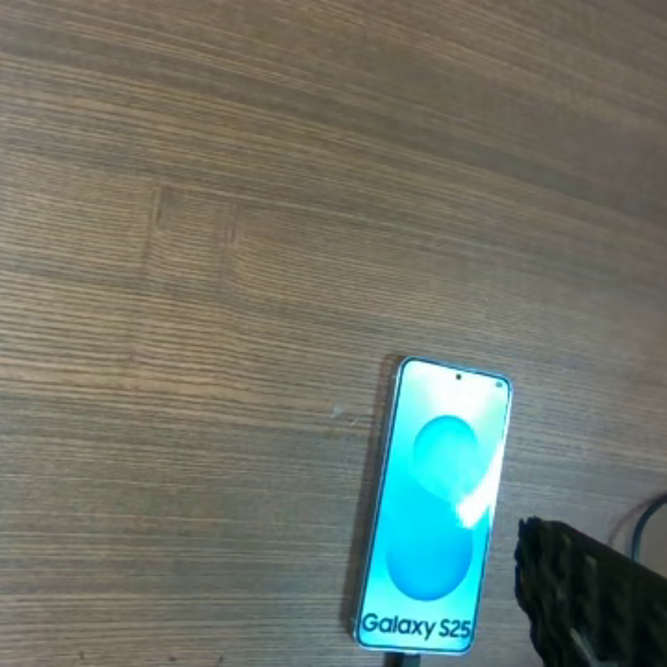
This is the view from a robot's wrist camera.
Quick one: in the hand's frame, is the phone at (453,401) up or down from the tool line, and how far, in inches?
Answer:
down 4
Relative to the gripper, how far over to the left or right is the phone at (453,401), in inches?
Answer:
right 4
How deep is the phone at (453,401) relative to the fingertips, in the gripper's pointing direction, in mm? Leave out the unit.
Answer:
194
